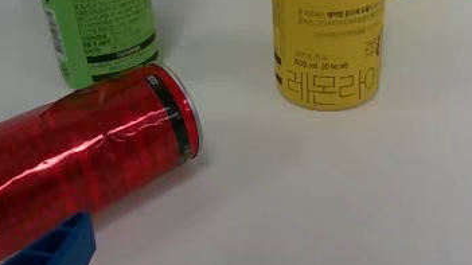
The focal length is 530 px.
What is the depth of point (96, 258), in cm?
21.7
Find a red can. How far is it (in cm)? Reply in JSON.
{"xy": [19, 182], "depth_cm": 19.5}
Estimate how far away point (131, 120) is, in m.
0.221
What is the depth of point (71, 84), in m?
0.327
